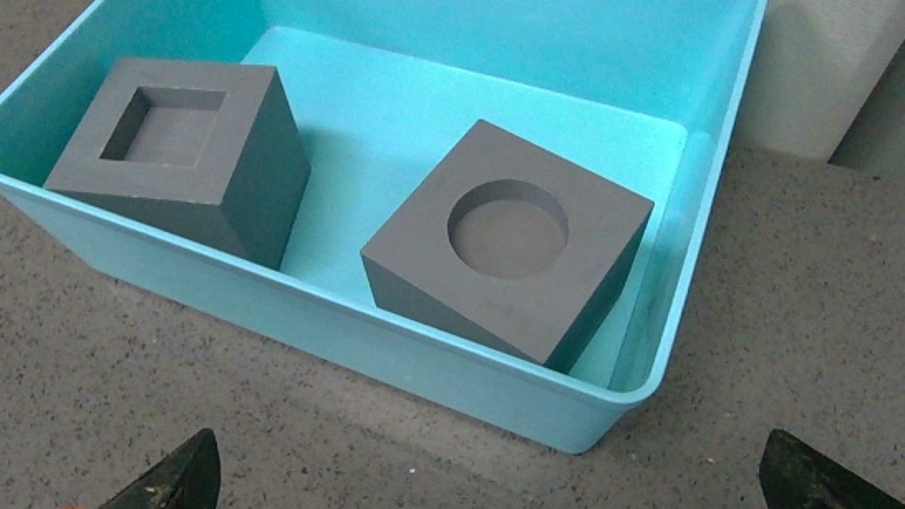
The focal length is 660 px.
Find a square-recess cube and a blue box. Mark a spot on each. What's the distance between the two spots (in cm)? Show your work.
Square-recess cube: at (188, 150), depth ~ 32.9 cm
Blue box: at (410, 25), depth ~ 42.8 cm
Gap in the image plane ~ 15.0 cm
Depth gap = 42.8 - 32.9 = 9.9 cm
Straight-line distance = sqrt(gap in the image plane**2 + depth gap**2) = sqrt(15.0**2 + 9.9**2) = 18.0 cm
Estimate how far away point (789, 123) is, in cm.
37.6
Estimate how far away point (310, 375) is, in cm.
34.0
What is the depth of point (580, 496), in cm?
30.0
